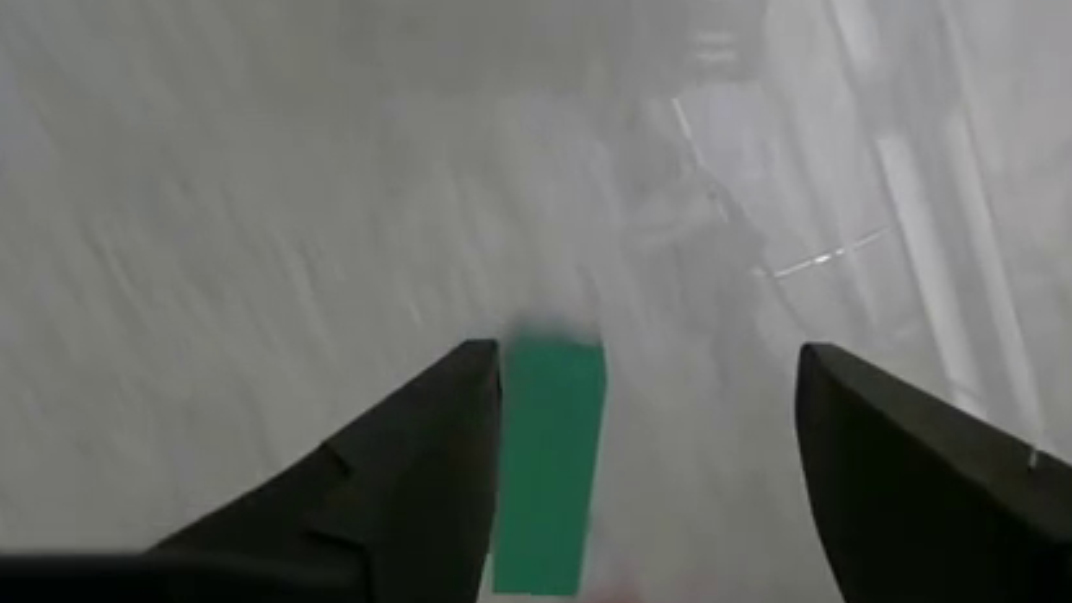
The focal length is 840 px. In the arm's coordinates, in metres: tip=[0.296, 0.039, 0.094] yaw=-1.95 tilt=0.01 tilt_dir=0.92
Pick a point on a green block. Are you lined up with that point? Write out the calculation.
Green block: at (552, 366)
Where the gripper would land: (623, 167)
Offset right in the image ≈ -0.016 m
Offset up in the image ≈ -0.047 m
Image right, in the arm's axes = (cos(yaw), sin(yaw)) = (cos(-1.95), sin(-1.95)) = (-0.370, -0.929)
Image up, in the arm's axes = (-sin(yaw), cos(yaw)) = (0.929, -0.370)
Move = offset right × image right + offset up × image up = -0.016 × (-0.370, -0.929) + (-0.047) × (0.929, -0.370) = (-0.038, 0.032) m
Goal = tip + move = (0.296, 0.039) + (-0.038, 0.032) = (0.258, 0.071) m
Distance to move = √((-0.038)² + 0.032²) = 0.050 m
Lined up (within 0.02 m)? 0.050 ≥ 0.02, so no
